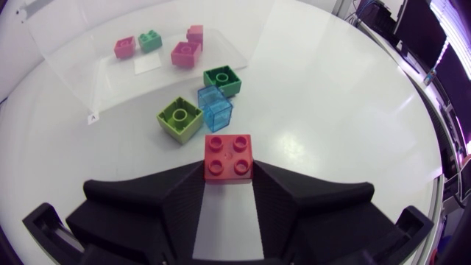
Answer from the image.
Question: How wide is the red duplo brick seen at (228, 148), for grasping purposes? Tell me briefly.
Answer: About 30mm, judging by the image.

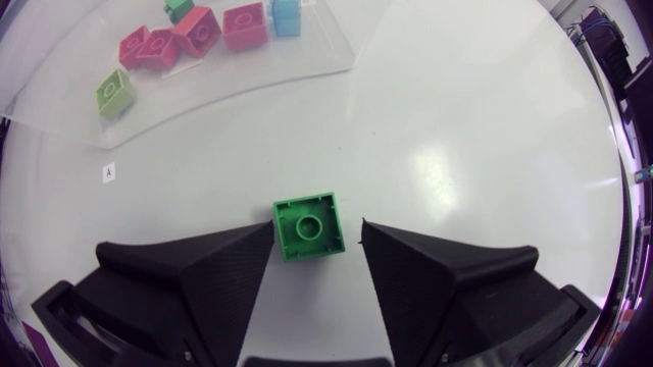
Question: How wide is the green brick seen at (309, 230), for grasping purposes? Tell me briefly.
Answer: About 31mm, judging by the image.

